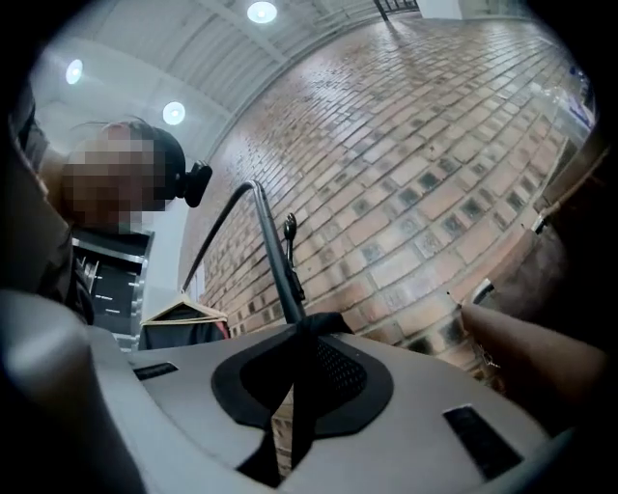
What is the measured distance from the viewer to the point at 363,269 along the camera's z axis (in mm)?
351

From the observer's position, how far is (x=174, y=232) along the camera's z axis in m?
2.288

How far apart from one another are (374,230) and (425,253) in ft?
0.441

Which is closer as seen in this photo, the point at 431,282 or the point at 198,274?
the point at 431,282

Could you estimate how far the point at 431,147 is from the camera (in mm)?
297

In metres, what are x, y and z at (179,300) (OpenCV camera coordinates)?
(-0.682, 0.283, 0.592)

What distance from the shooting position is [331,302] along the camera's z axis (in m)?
0.378

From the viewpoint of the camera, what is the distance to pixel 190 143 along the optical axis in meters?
2.797

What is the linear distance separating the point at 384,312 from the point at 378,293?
0.045m

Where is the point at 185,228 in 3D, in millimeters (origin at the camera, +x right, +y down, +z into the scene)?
(-2407, -358, 2351)

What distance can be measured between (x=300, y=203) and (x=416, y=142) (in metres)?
0.439

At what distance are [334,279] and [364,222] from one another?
174 millimetres

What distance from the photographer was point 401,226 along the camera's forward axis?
1.046 ft

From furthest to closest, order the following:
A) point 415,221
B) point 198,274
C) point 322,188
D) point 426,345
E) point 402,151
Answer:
point 198,274
point 322,188
point 402,151
point 415,221
point 426,345

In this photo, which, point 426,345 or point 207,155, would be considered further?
point 207,155

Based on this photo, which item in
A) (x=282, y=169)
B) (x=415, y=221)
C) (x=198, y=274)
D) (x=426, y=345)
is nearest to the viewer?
(x=426, y=345)

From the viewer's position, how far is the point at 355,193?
413 mm

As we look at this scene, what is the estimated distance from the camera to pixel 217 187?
1.429 m

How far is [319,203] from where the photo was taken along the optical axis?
487mm

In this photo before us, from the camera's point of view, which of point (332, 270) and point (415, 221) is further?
point (332, 270)

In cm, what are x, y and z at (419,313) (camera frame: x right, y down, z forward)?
(23.3, 14.1, 25.2)

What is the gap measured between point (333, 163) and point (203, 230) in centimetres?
148.8

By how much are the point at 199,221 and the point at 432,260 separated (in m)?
2.154
